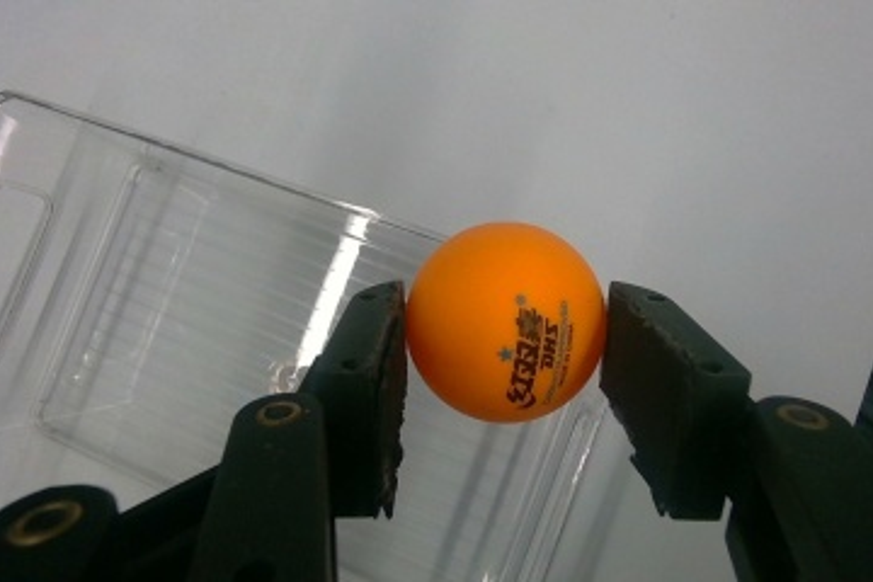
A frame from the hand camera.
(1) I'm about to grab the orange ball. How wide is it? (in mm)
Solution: Around 33 mm.
